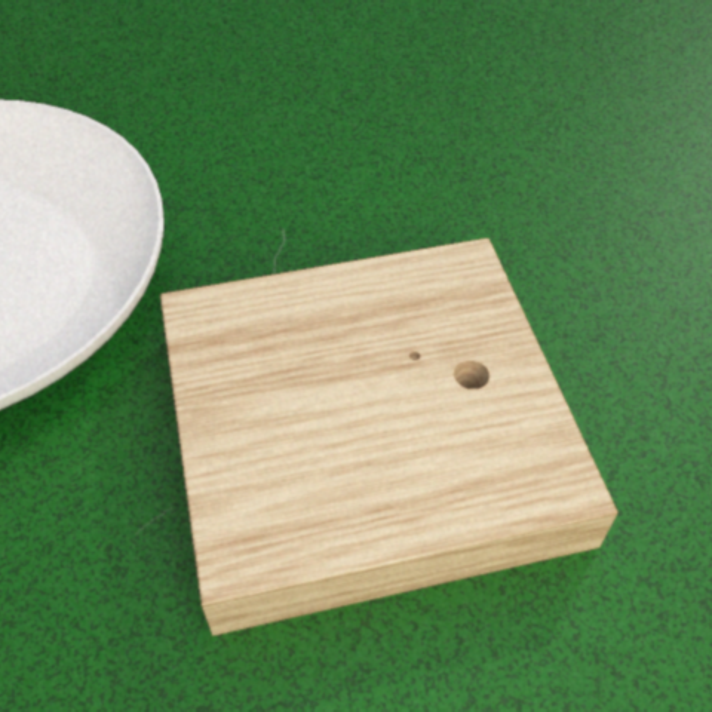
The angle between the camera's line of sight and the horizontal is 52 degrees.
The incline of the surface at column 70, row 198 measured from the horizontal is 16 degrees.
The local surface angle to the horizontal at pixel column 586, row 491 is 0 degrees.
